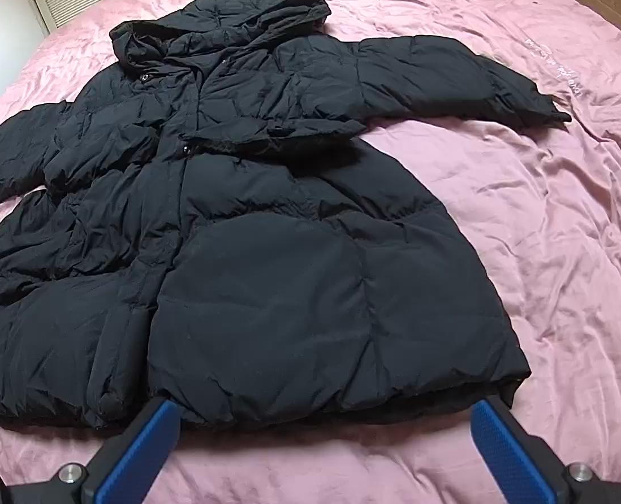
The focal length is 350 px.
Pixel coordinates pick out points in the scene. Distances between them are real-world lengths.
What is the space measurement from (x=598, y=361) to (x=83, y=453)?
0.524 m

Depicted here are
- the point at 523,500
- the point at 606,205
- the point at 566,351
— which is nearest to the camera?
the point at 523,500

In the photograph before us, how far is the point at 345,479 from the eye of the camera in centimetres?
21.9

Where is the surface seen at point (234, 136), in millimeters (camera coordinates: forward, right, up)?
(371, -85, 131)

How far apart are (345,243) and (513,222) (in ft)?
0.716

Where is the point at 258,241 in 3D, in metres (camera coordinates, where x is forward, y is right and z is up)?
(0.278, -0.042, 0.009)

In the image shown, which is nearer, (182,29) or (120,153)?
(120,153)

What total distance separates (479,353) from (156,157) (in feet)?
1.313

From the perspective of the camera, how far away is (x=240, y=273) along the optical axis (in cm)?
26.2

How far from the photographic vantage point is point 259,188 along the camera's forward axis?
31.9 centimetres

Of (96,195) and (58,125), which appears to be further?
(58,125)

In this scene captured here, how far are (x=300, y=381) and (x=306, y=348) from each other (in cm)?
2.2

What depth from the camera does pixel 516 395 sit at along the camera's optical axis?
0.259m

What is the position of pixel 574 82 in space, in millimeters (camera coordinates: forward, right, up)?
(476, 507, 359)

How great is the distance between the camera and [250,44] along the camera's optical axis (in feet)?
1.742

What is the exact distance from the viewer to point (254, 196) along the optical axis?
31.4 centimetres

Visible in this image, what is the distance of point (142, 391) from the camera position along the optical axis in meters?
0.223

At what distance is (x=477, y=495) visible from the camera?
0.691 feet

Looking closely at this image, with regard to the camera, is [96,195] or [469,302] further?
[96,195]

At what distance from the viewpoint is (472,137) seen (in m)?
0.431

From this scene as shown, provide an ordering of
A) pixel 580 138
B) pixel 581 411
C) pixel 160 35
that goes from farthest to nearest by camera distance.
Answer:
pixel 160 35
pixel 580 138
pixel 581 411

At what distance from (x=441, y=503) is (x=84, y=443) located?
1.065ft

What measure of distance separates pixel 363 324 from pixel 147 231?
0.230 metres
